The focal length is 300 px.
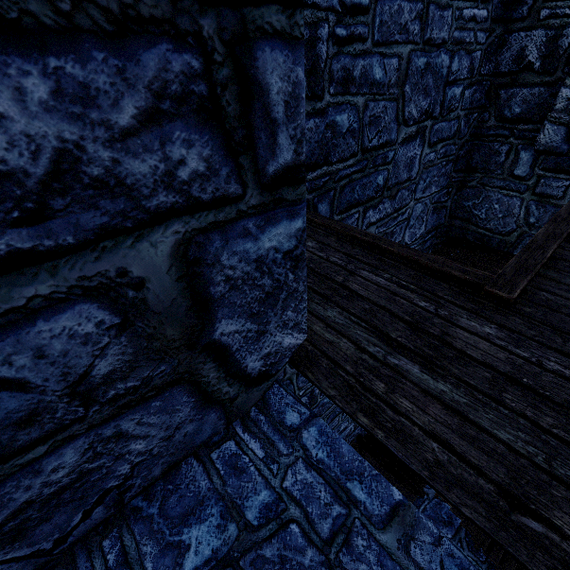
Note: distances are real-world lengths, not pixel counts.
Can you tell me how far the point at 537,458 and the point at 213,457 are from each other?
1328mm

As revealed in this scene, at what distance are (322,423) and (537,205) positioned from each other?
240 inches

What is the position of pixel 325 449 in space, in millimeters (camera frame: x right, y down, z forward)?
(175, 709, 1300)

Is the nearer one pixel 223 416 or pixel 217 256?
pixel 217 256

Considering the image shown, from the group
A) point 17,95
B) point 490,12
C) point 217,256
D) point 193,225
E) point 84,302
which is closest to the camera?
point 17,95

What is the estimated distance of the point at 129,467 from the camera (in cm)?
107

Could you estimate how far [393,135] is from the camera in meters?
4.00

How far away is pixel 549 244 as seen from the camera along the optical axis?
2433 millimetres

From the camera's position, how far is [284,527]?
1.08m

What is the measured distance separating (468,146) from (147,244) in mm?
6470

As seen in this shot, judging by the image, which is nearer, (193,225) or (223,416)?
(193,225)

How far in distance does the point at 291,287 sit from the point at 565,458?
51.1 inches

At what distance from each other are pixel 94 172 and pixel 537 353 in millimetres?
2129

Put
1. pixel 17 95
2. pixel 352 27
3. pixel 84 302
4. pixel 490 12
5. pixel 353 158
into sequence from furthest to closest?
pixel 490 12 → pixel 353 158 → pixel 352 27 → pixel 84 302 → pixel 17 95

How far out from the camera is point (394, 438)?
1308mm

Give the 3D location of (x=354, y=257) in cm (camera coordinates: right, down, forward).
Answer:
(59, -23, 253)

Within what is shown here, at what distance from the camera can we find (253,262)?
41.8 inches

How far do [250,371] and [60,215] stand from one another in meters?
0.92

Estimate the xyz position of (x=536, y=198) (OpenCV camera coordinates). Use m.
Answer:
(4.38, -1.50, 5.24)

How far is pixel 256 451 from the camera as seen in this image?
1306 mm

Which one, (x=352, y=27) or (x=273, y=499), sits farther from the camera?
(x=352, y=27)

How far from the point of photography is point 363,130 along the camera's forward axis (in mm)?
3572

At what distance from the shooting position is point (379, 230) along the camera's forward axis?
4787 millimetres
